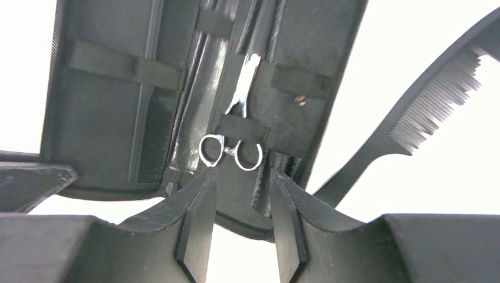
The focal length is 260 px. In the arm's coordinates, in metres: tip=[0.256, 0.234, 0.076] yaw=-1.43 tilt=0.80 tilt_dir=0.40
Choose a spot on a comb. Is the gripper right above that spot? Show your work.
Comb: pixel (424, 112)
Spot straight below the gripper: (264, 155)
Error right in the image ~ 0.117 m
Error up in the image ~ 0.035 m
Image right, in the arm's axes = (cos(yaw), sin(yaw)) = (cos(-1.43), sin(-1.43)) = (0.140, -0.990)
Image up, in the arm's axes = (-sin(yaw), cos(yaw)) = (0.990, 0.140)
Move = error right * image right + error up * image up = 0.117 * (0.140, -0.990) + 0.035 * (0.990, 0.140) = (0.051, -0.111) m
Goal = tip + move = (0.256, 0.234) + (0.051, -0.111) = (0.307, 0.123) m
Length of the move = sqrt(0.051**2 + (-0.111)**2) = 0.122 m
Lined up (within 0.02 m)? 0.122 >= 0.02, so no
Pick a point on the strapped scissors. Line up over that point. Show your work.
Strapped scissors: pixel (244, 84)
Spot straight below the gripper: (264, 155)
Error right in the image ~ -0.017 m
Error up in the image ~ 0.058 m
Image right, in the arm's axes = (cos(yaw), sin(yaw)) = (cos(-1.43), sin(-1.43)) = (0.140, -0.990)
Image up, in the arm's axes = (-sin(yaw), cos(yaw)) = (0.990, 0.140)
Move = error right * image right + error up * image up = -0.017 * (0.140, -0.990) + 0.058 * (0.990, 0.140) = (0.055, 0.025) m
Goal = tip + move = (0.256, 0.234) + (0.055, 0.025) = (0.311, 0.259) m
Length of the move = sqrt(0.055**2 + 0.025**2) = 0.060 m
Already lined up (within 0.02 m)? 0.060 >= 0.02, so no
